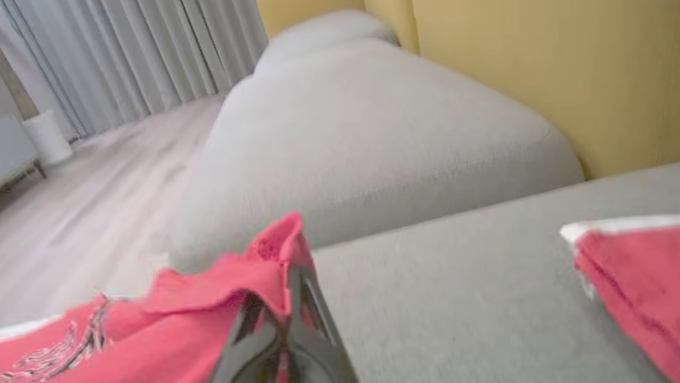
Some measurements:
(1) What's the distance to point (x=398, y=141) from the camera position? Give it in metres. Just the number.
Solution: 0.58
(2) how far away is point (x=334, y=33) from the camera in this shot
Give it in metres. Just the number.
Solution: 1.82
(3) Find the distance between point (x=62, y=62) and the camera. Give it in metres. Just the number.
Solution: 3.35
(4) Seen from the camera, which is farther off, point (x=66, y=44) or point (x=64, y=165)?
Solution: point (x=66, y=44)
